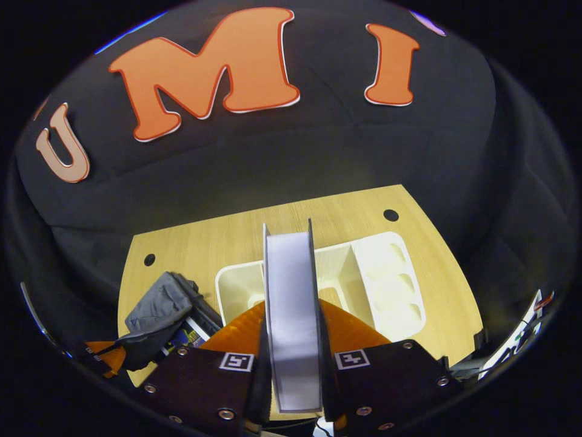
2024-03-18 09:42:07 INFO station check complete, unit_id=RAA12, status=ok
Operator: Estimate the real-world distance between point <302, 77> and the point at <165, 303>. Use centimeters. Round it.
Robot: 65 cm.
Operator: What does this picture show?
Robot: A gripper holds a thin, upright object over a pale divided container on a wooden table, with large letters on a dark backdrop behind it.
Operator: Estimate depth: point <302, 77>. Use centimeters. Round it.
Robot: 27 cm.
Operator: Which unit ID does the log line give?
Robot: The unit ID in the log line is RAA12.
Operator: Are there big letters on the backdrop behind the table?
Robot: Yes, there are.
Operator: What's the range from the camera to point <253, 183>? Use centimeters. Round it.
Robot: 53 cm.
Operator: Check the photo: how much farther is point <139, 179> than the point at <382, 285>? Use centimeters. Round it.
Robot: 10 cm.
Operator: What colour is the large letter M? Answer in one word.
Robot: Orange
